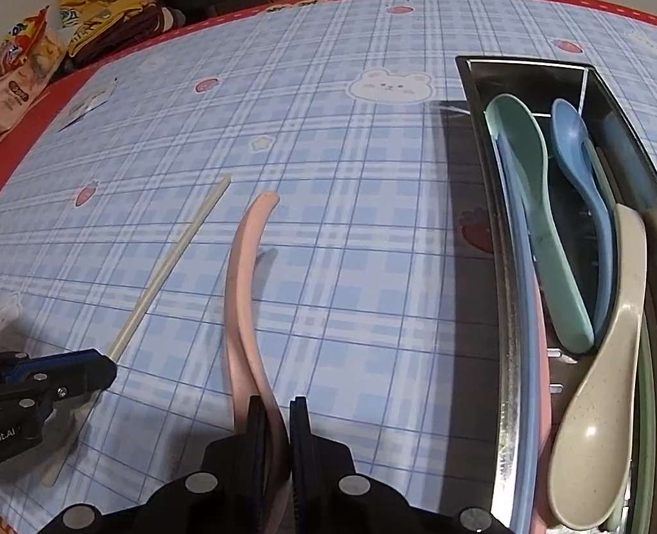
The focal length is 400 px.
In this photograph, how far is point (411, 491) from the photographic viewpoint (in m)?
0.134

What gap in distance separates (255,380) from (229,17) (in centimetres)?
54.9

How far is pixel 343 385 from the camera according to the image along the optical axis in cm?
16.5

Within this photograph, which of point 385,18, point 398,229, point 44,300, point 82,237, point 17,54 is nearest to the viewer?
point 398,229

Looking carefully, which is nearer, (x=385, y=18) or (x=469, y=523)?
(x=469, y=523)

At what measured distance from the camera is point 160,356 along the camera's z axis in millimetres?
193

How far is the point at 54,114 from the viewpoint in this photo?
1.592 ft

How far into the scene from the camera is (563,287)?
0.147 metres

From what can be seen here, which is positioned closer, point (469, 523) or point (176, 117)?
point (469, 523)

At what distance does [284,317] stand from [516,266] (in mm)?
109

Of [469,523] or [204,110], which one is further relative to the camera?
[204,110]

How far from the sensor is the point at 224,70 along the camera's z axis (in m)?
0.366

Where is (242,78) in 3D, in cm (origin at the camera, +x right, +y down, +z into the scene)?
(-7.6, -18.2, 34.3)

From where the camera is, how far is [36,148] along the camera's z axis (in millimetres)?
430

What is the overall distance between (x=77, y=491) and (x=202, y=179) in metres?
0.219

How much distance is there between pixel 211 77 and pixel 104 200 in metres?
0.174

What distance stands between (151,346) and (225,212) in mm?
94

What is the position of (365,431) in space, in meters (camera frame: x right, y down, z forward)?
(0.016, 0.066, 0.151)

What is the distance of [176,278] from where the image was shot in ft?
0.724

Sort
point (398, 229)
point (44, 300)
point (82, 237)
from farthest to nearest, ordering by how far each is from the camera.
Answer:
1. point (82, 237)
2. point (44, 300)
3. point (398, 229)

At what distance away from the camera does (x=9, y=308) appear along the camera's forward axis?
25.3 centimetres

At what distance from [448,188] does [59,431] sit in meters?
0.266

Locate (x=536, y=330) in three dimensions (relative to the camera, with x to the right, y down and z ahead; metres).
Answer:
(0.086, 0.024, 0.146)
